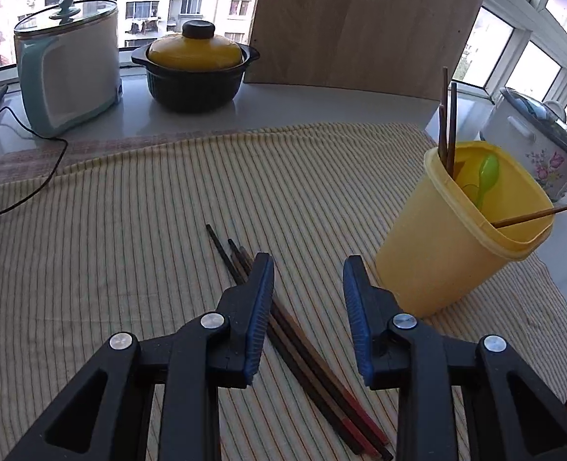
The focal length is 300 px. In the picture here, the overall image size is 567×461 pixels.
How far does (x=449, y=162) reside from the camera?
196 mm

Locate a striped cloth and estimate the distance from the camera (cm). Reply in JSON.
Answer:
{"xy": [117, 250], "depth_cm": 25.6}

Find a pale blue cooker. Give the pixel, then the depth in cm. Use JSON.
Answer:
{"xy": [67, 67], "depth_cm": 26.4}

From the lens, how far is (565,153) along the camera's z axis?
14.62 inches

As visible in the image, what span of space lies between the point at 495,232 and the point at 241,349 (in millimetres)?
175

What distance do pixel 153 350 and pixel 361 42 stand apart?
620mm

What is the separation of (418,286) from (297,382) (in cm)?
13.1

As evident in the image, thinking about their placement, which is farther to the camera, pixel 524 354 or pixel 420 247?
pixel 524 354

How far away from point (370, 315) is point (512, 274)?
1.281ft

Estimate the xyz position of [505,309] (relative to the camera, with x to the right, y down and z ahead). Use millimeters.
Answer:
(272, 111, 299)

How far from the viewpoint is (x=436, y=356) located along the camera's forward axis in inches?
2.58

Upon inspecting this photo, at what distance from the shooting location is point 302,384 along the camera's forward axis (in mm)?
220

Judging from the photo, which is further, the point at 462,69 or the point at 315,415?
the point at 462,69

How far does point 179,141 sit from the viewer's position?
1.167ft

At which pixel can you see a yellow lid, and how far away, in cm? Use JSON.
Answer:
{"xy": [194, 52], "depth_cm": 35.1}

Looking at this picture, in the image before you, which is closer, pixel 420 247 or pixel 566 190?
pixel 420 247

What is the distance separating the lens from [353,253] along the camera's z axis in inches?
12.40

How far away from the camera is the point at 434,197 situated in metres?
0.204

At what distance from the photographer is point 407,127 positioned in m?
0.503

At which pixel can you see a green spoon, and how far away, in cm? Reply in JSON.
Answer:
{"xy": [487, 175], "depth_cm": 25.8}

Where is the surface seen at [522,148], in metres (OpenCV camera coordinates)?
(0.457, -0.141, 0.435)
